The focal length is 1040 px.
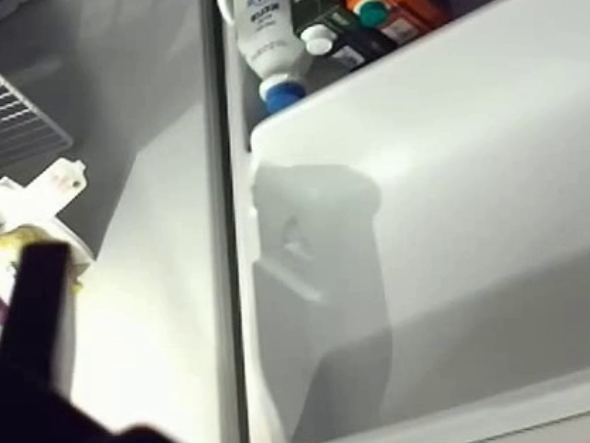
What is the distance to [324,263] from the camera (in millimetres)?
1027

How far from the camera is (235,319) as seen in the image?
106.5cm

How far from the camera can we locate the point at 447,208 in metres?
0.987

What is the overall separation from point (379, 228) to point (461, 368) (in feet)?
0.549

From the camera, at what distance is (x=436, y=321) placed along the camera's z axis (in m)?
0.946

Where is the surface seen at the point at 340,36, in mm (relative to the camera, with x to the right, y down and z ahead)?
(41, -177, 995)

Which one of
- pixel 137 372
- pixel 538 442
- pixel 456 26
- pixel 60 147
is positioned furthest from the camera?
pixel 60 147

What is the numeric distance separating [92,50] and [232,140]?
0.362 m

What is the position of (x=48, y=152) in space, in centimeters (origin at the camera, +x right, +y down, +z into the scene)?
(-27.0, -7.6, 111.2)

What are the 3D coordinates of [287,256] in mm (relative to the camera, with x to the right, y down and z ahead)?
(-9, 34, 1011)

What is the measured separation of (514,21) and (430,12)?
0.375 ft

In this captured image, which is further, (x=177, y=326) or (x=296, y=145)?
(x=177, y=326)

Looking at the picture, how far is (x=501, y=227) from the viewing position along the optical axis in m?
0.949

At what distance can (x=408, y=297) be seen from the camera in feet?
3.184

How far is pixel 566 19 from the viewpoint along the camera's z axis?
0.890m

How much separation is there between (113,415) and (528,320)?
43.8cm

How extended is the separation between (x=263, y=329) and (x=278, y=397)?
6.3 centimetres

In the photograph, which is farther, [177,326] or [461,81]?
[177,326]

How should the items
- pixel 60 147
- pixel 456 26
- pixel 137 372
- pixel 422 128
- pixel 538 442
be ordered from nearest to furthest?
pixel 538 442 → pixel 456 26 → pixel 422 128 → pixel 137 372 → pixel 60 147

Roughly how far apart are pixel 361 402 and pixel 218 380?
0.531ft

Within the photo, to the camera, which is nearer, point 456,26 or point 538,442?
point 538,442

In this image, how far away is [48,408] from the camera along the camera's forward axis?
0.109 meters

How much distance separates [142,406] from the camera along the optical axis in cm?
106.8
